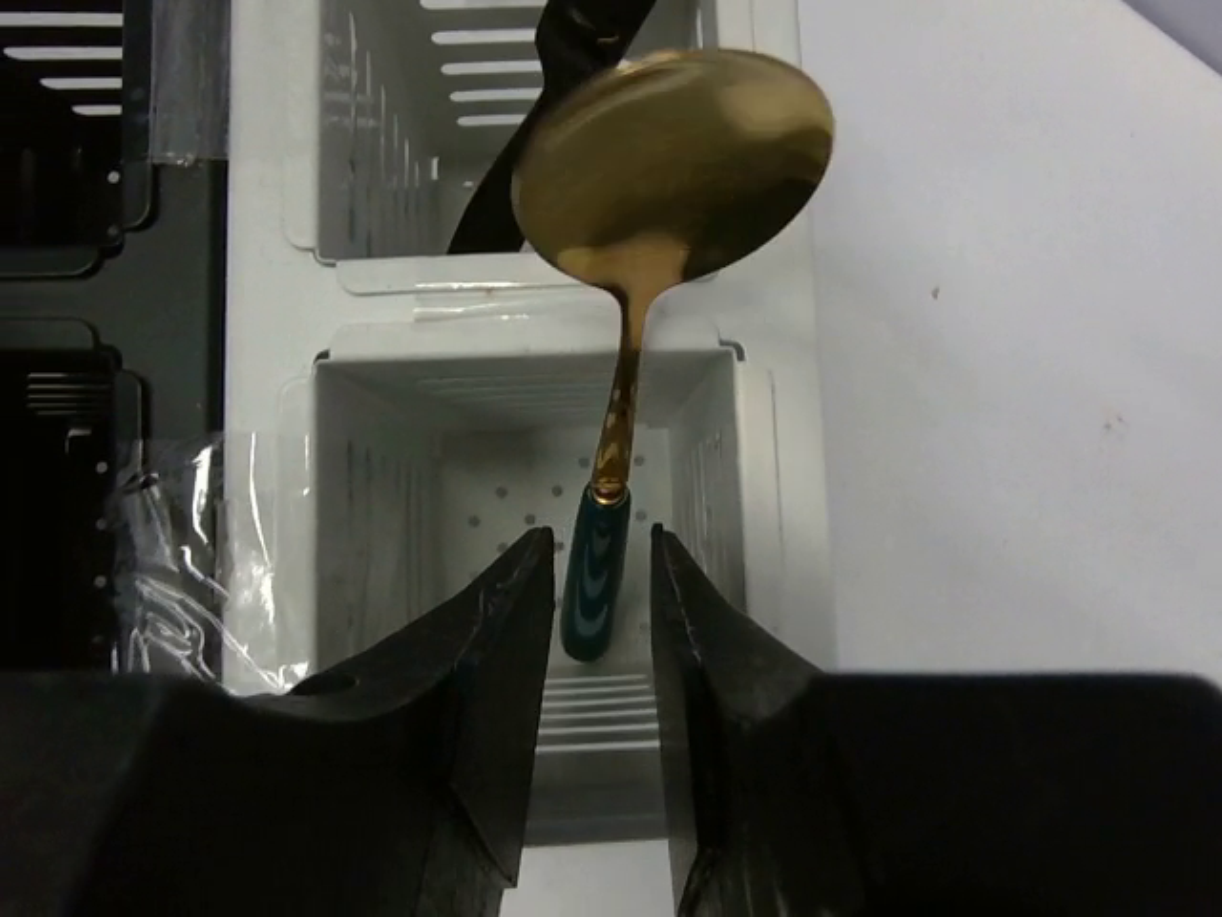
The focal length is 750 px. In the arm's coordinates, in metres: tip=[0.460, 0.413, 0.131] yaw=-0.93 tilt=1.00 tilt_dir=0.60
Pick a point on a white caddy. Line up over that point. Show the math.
White caddy: at (764, 497)
Where the gripper would land: (595, 547)
Gap right in the picture ~ 0.028 m
Gap up in the picture ~ 0.009 m
Picture right, in the arm's axes = (cos(yaw), sin(yaw)) = (cos(-0.93), sin(-0.93)) = (0.598, -0.802)
Picture up, in the arm's axes = (-sin(yaw), cos(yaw)) = (0.802, 0.598)
Move = gap right * picture right + gap up * picture up = 0.028 * (0.598, -0.802) + 0.009 * (0.802, 0.598) = (0.024, -0.017) m
Target = tip + move = (0.460, 0.413) + (0.024, -0.017) = (0.484, 0.396) m
Distance to move = sqrt(0.024**2 + (-0.017)**2) = 0.029 m
Lined up before the move (within 0.02 m)? 0.029 >= 0.02, so no
